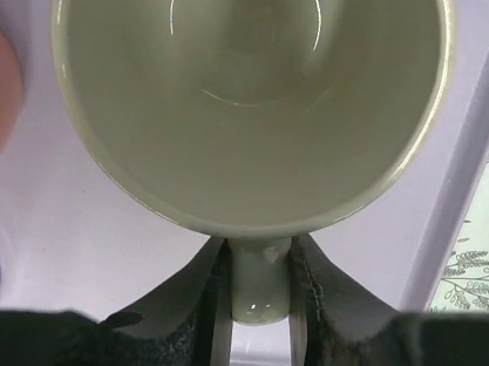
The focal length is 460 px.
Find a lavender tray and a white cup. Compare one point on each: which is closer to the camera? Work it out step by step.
Lavender tray: pixel (74, 244), depth ≈ 20.2 cm
White cup: pixel (253, 41), depth ≈ 15.9 cm
Compare the depths: 15.9 < 20.2
Closer to the camera: white cup
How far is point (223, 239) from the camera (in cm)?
12.4
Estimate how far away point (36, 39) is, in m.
0.166
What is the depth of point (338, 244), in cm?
21.0
